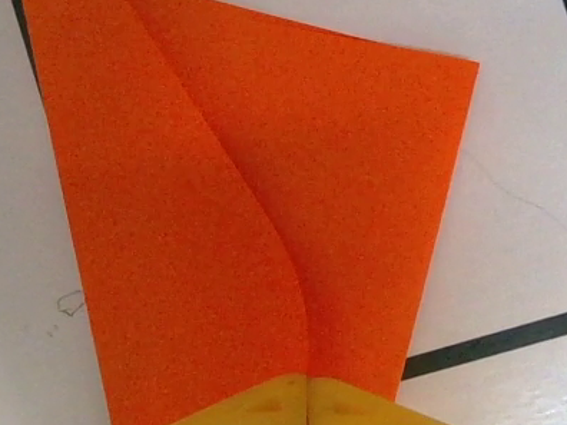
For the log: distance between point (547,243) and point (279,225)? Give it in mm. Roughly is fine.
It's about 49 mm.
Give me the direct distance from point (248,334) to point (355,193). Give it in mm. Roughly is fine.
Best guess: 33 mm.
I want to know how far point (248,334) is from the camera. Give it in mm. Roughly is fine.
Somewhere near 106 mm.
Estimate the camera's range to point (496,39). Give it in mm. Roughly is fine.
The camera is 102 mm from point (496,39).
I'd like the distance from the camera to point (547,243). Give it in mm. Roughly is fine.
Somewhere near 103 mm.
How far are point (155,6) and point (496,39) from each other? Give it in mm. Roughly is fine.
I'd say 64 mm.
